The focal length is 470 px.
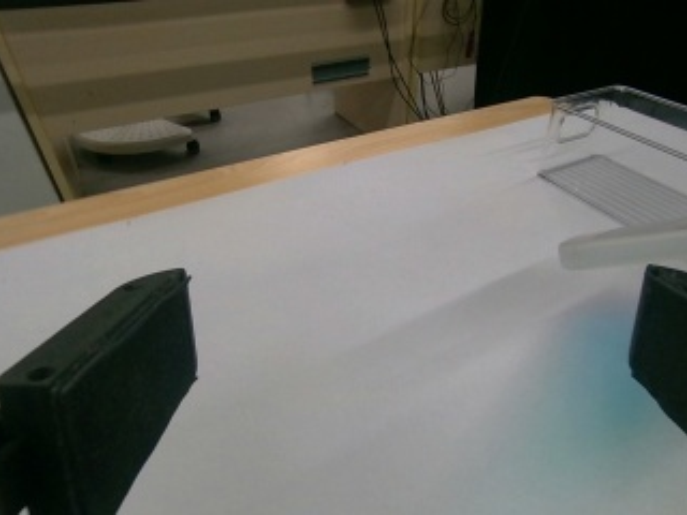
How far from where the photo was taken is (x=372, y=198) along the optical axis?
421 mm

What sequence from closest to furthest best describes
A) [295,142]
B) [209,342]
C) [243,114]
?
[209,342]
[295,142]
[243,114]

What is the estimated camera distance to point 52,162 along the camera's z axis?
127.6 centimetres

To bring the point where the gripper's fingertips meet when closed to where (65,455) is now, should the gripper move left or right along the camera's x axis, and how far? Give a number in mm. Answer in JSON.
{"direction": "left", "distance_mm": 50}

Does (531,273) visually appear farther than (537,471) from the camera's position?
Yes

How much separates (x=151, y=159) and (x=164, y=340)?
1.92 meters

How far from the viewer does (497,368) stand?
0.873ft

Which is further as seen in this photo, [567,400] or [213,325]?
[213,325]

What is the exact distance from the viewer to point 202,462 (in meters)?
0.23

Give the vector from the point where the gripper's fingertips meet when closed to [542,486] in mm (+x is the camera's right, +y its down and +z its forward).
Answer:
(78, 99, 98)

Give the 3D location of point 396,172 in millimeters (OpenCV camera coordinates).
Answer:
(52, -83, 457)

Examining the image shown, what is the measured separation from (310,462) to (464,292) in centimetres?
15.6

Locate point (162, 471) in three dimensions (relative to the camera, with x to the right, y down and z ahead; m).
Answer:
(-0.086, 0.101, 0.223)

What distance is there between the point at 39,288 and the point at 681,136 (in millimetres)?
651

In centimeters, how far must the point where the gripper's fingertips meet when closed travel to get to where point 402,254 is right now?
24.4

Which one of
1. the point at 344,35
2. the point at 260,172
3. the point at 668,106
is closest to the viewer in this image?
the point at 668,106

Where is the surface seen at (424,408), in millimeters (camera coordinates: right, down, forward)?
(43, 81, 246)

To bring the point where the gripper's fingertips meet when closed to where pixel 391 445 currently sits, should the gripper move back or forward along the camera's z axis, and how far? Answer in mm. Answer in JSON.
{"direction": "forward", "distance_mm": 117}

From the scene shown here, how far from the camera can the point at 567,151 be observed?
18.95 inches

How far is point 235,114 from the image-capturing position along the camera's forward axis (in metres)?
2.19

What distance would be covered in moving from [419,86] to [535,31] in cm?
51.2

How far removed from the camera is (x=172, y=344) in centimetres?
8.7

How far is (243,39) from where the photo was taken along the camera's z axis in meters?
1.34

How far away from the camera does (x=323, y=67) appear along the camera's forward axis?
1495 millimetres

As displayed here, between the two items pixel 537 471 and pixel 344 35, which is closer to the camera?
pixel 537 471

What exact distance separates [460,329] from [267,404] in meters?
0.13

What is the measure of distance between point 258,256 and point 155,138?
5.137ft
